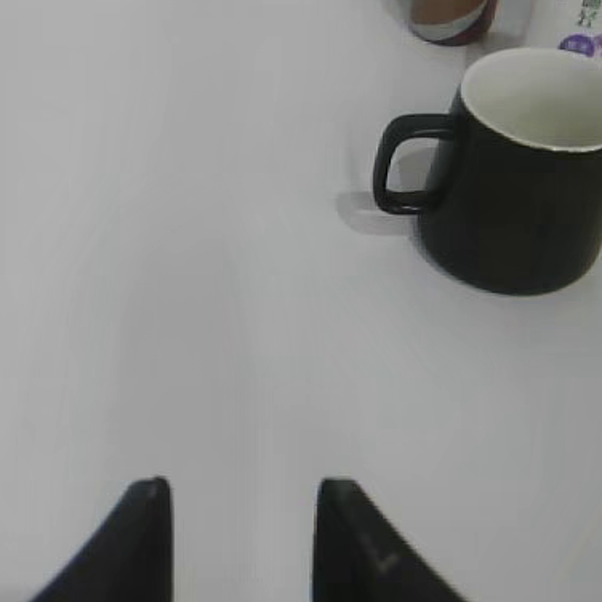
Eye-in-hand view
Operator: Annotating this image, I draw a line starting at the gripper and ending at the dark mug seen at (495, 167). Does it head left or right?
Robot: right
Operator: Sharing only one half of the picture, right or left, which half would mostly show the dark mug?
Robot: right
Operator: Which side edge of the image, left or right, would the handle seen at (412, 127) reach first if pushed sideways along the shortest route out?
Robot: right
